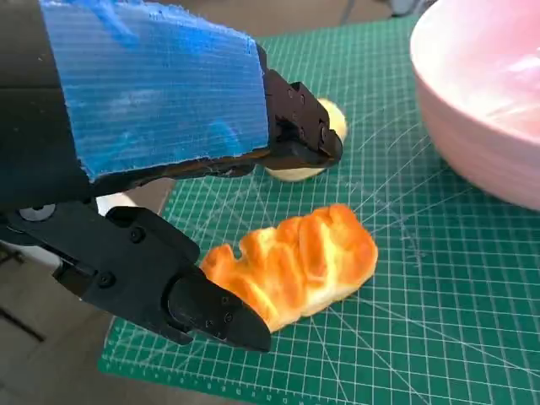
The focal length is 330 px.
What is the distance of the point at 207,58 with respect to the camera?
2.51 inches

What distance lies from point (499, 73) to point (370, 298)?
20.2cm

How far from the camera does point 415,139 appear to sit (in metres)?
0.281

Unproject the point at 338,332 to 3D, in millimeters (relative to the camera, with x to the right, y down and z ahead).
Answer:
(43, 79, 204)

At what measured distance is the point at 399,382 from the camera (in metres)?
0.180

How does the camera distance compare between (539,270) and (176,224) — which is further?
(176,224)

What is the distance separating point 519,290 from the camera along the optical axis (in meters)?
0.192

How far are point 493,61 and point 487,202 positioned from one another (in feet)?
0.363

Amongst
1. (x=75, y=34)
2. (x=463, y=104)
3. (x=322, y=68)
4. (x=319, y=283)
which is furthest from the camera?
(x=322, y=68)

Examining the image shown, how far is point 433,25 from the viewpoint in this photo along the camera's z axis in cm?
20.7

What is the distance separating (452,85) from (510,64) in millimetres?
54

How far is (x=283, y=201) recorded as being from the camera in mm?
276

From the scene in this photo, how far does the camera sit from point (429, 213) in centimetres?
23.7

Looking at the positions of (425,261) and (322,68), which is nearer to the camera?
(425,261)

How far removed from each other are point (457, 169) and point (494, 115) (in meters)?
0.088

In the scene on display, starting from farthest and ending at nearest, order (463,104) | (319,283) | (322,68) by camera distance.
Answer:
(322,68) > (463,104) > (319,283)

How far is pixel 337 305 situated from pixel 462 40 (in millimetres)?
204

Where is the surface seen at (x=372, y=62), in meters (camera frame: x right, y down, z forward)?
(0.114, -0.157, 0.362)

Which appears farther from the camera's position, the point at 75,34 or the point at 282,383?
the point at 282,383

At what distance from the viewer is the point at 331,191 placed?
27.0cm

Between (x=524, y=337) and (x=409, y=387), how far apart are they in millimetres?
68

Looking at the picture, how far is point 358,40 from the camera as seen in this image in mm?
395

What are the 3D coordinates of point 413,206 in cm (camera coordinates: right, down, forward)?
(10.7, 0.1, 24.4)
